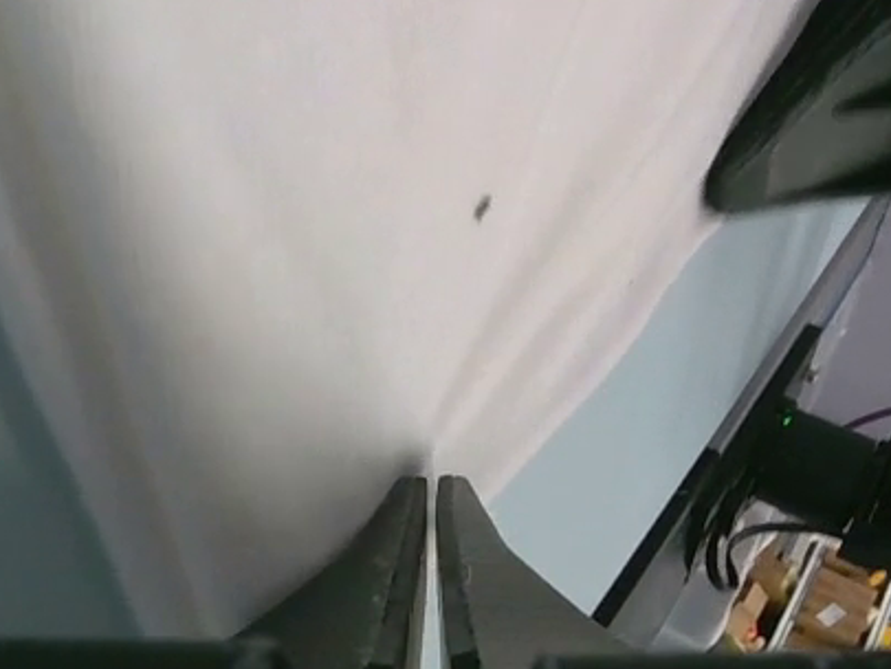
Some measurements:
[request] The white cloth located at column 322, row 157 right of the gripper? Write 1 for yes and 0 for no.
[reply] 0
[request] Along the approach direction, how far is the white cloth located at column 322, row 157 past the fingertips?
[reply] 0.8cm.
